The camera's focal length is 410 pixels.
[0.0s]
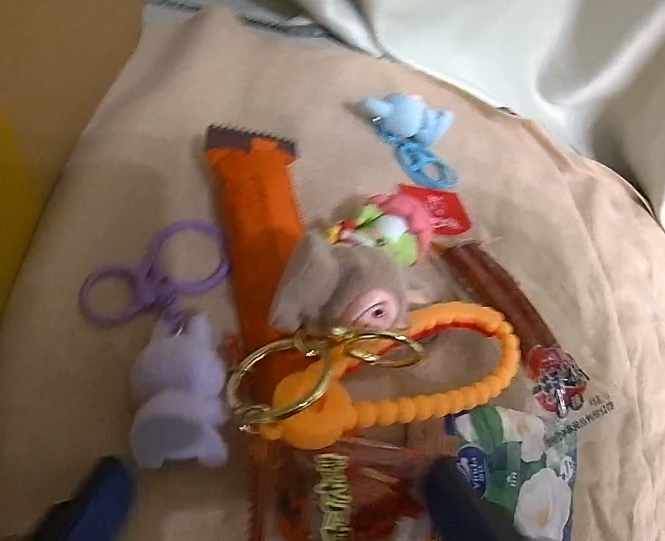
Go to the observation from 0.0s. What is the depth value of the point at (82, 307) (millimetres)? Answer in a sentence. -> From where the picture was taken, the point at (82, 307) is about 123 mm away.
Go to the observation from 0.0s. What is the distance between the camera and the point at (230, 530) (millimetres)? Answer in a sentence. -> Looking through the camera, the point at (230, 530) is about 110 mm away.
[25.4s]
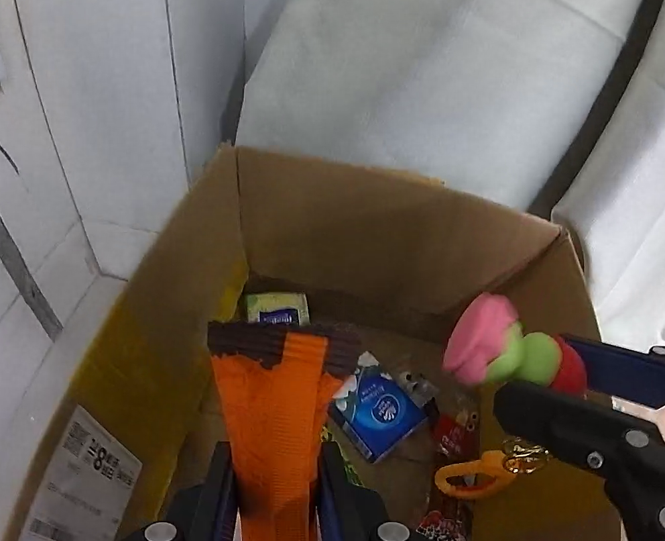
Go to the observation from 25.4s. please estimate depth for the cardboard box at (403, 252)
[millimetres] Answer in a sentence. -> Relative to the camera, the cardboard box at (403, 252) sits at a depth of 304 mm.
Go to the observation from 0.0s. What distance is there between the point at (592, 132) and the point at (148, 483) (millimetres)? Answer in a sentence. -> The estimated distance from the point at (148, 483) to the point at (592, 132) is 394 mm.
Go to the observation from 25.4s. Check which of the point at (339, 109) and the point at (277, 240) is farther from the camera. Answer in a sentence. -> Between the point at (339, 109) and the point at (277, 240), the more distant from the lens is the point at (277, 240).
